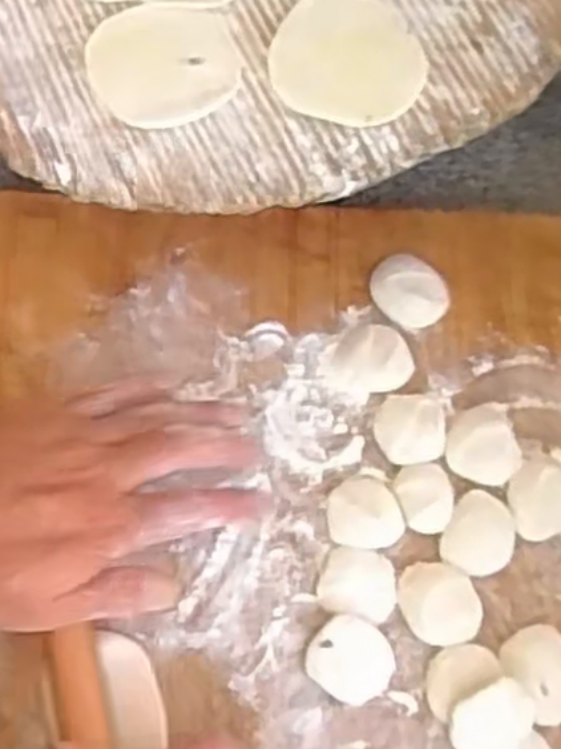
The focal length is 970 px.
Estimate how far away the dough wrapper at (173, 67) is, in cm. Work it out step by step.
Opposite edges: (84, 65), (243, 65)
Actual size ≈ 7.6 cm
Size in pixels = 243 - 84 = 159 px
Distance = focal length · actual size / size in pixels = 970 · 7.6 / 159 = 46.4 cm
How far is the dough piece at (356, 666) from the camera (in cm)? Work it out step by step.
Opposite edges: (319, 630), (384, 691)
Actual size ≈ 4.4 cm
Size in pixels = √((384 - 319)² + (691 - 630)²) = 89 px
Distance = focal length · actual size / size in pixels = 970 · 4.4 / 89 = 48.0 cm
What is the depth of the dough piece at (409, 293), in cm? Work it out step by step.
Opposite edges: (379, 263), (438, 322)
Actual size ≈ 4.5 cm
Size in pixels = √((438 - 379)² + (322 - 263)²) = 83 px
Distance = focal length · actual size / size in pixels = 970 · 4.5 / 83 = 52.6 cm
